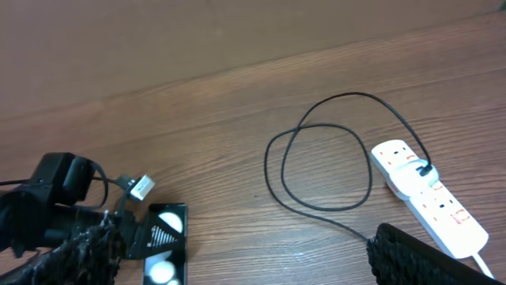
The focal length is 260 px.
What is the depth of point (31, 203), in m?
0.31
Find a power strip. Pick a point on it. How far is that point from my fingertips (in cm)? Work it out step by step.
Where the fingertips would meet: at (250, 236), depth ~ 9.5 cm
Power strip: at (455, 230), depth ~ 38.0 cm
Ahead = object depth - fingertip depth = 38.0 - 9.5 = 28.5 cm
Right of the fingertips ~ 30.7 cm
Down from the fingertips ~ 9.8 cm
Distance = sqrt(ahead**2 + right**2 + down**2) = sqrt(28.5**2 + 30.7**2 + 9.8**2) = 43.0 cm
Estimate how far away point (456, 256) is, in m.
0.37
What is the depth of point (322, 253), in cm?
42.4
